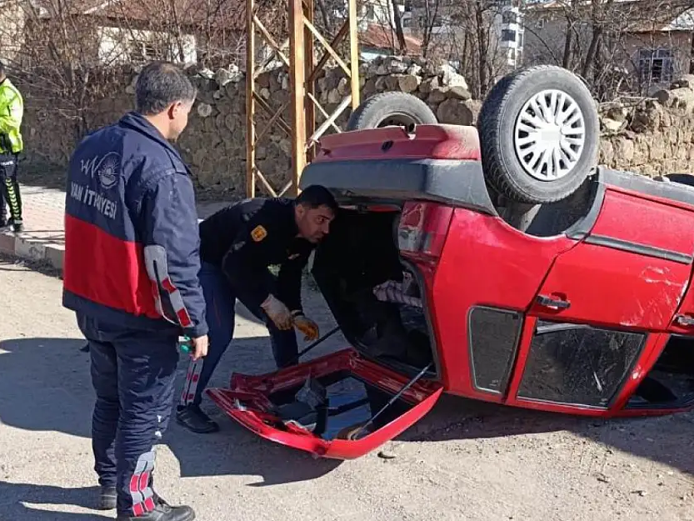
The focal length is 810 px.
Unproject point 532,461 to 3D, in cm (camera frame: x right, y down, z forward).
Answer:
(86, 93, 373)

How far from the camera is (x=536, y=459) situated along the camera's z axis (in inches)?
147

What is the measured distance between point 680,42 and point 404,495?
14.8 metres

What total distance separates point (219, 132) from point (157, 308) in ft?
33.8

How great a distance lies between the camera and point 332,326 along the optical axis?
6.02m

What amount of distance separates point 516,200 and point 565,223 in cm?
49

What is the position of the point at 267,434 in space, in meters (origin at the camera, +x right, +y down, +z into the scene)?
(-0.34, 0.76, 3.53)

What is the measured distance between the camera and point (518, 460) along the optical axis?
374 centimetres

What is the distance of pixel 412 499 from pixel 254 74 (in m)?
6.47

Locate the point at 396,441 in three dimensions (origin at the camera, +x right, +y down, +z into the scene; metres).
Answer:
(0.25, 0.89, 3.99)

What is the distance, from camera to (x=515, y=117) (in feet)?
11.0

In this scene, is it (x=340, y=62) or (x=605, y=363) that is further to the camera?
(x=340, y=62)

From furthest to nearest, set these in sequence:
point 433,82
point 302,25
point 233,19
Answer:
point 233,19 > point 433,82 > point 302,25

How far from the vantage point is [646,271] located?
12.1 feet

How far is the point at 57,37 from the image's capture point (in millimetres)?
14952

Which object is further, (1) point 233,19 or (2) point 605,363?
(1) point 233,19

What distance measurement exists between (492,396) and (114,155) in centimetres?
199

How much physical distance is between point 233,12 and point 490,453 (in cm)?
1306

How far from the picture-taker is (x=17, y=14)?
16055 mm

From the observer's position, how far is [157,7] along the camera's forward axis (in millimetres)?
14820

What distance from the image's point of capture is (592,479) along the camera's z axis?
3.53 m

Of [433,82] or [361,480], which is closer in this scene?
[361,480]

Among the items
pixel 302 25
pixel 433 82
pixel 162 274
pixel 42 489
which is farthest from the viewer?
pixel 433 82
